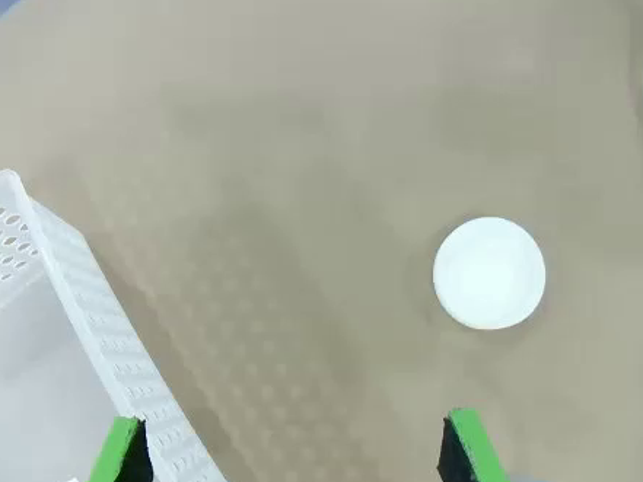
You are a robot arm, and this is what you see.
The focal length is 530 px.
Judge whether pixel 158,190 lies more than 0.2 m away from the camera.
yes
